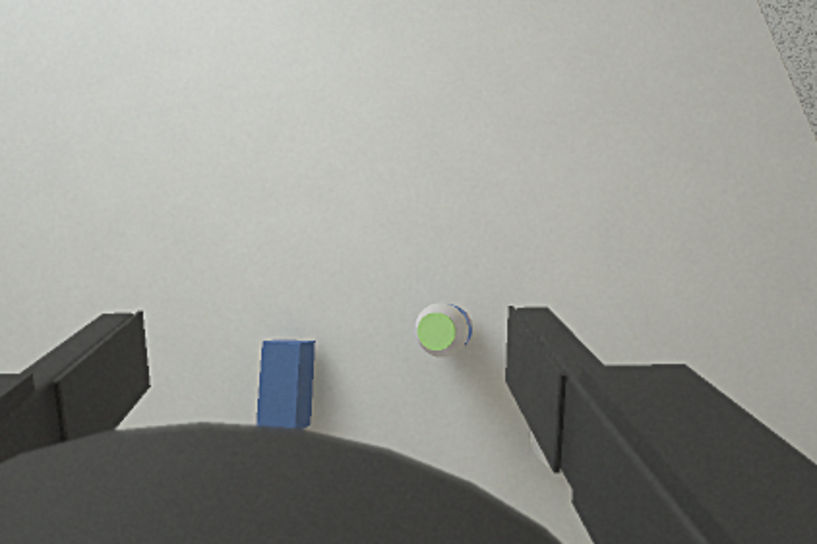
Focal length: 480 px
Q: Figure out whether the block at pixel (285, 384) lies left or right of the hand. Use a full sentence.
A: To line up with the block at pixel (285, 384), the gripper must shift left.
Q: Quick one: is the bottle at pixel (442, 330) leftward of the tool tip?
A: no
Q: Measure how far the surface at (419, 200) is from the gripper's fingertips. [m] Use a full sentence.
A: The separation between the fingertips and the surface at (419, 200) measures 0.412 m.
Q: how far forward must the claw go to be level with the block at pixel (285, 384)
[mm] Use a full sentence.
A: The block at pixel (285, 384) lies ahead of the gripper tips, along the gripper axis, by 326 mm.
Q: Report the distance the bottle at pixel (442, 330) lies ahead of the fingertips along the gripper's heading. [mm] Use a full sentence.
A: Depth-wise, along the approach, the bottle at pixel (442, 330) lies in front of the fingers by 240 mm.
